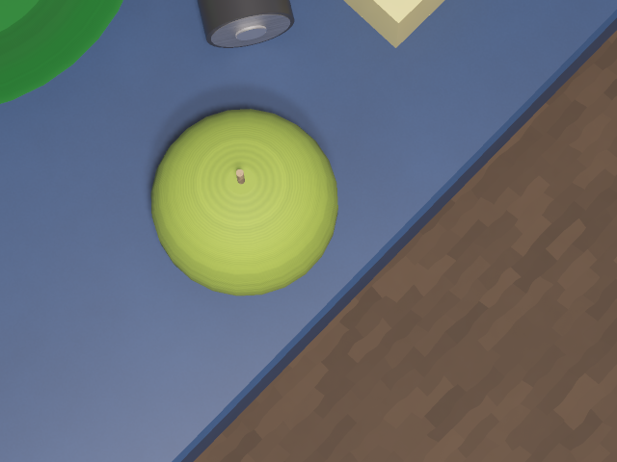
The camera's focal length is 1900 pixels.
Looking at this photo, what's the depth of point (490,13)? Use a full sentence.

In camera coordinates, point (490,13) has a depth of 70.9 cm.

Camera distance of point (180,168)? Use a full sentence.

Seen from the camera, point (180,168) lies at a depth of 64.0 cm.

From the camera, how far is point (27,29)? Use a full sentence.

The camera sees point (27,29) at a depth of 70.1 cm.

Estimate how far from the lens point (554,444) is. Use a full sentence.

Seen from the camera, point (554,444) lies at a depth of 157.0 cm.

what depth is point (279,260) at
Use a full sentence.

From the lens, point (279,260) is about 63.9 cm away.

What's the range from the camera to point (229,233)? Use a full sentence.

Looking through the camera, point (229,233) is about 63.2 cm away.

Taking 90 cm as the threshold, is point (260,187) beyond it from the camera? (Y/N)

N

